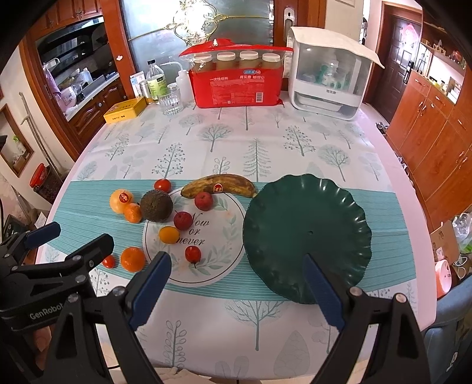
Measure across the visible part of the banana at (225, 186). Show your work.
Real span ≈ 13.4 cm
Edge pixels: (185, 186), (254, 186)
Span in the image = 254 - 185 = 69 px
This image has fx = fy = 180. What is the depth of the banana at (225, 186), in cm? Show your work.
Distance from the camera = focal length × real span / span in the image = 180 × 13.4 / 69 = 35.0 cm
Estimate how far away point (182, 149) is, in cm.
44.1
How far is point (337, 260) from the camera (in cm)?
26.6
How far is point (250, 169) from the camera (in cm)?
39.4
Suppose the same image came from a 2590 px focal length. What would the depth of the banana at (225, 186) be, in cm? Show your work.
Distance from the camera = focal length × real span / span in the image = 2590 × 13.4 / 69 = 503.0 cm
